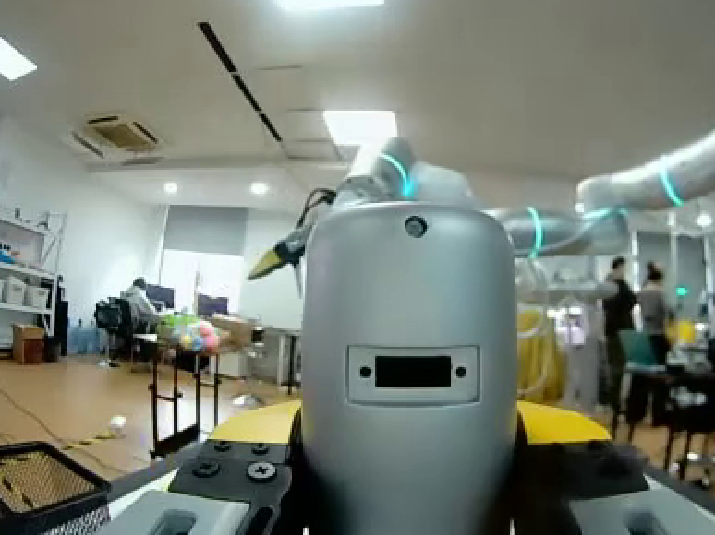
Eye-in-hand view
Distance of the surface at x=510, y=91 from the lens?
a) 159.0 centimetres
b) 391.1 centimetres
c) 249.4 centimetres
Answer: c
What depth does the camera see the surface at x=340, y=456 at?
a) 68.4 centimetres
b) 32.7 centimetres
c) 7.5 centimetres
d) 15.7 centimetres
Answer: c
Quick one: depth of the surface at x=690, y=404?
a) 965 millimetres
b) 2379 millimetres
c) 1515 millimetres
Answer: c
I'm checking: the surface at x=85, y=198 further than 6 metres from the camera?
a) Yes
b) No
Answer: b
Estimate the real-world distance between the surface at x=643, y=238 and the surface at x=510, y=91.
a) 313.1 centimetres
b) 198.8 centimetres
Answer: a
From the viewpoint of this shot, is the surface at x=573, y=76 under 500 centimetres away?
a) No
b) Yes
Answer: b
